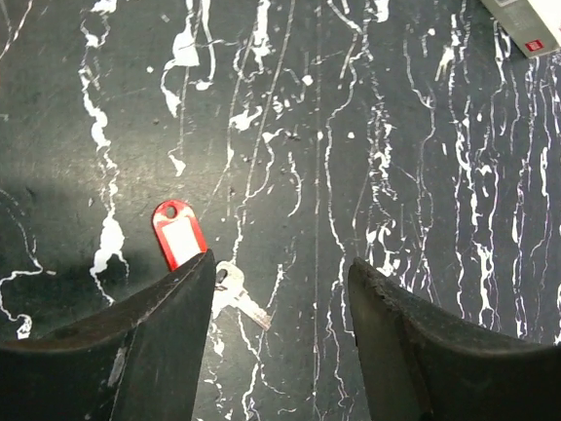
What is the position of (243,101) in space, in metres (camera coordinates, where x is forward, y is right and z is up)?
(0.224, -0.021, 0.064)

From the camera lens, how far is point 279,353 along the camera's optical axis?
9.40 inches

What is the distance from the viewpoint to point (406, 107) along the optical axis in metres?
0.294

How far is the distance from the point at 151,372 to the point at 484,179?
0.350 m

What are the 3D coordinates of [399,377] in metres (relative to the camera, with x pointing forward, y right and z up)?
(0.078, 0.025, -0.034)

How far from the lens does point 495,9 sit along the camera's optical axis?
0.342m

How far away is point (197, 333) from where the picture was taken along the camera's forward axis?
4.59 inches

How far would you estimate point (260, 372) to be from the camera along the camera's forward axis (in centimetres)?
23.2

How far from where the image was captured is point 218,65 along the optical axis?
21.6cm

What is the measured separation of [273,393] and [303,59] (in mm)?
212

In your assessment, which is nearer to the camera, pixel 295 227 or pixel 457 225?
pixel 295 227

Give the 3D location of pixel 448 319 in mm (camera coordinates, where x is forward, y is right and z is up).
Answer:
(83, 37, -24)

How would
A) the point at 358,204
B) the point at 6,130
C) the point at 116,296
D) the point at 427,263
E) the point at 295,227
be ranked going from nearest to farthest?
the point at 6,130 → the point at 116,296 → the point at 295,227 → the point at 358,204 → the point at 427,263

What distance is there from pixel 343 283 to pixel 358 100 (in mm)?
128

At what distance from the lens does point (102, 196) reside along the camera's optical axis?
187mm

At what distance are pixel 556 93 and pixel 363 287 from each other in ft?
1.451

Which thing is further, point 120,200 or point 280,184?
point 280,184

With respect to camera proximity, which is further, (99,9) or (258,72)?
(258,72)

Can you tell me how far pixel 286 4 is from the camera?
0.238 meters

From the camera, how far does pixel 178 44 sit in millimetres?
204

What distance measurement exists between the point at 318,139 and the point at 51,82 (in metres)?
0.152

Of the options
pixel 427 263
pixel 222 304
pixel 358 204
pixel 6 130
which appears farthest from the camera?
pixel 427 263

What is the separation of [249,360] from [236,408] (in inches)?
1.14
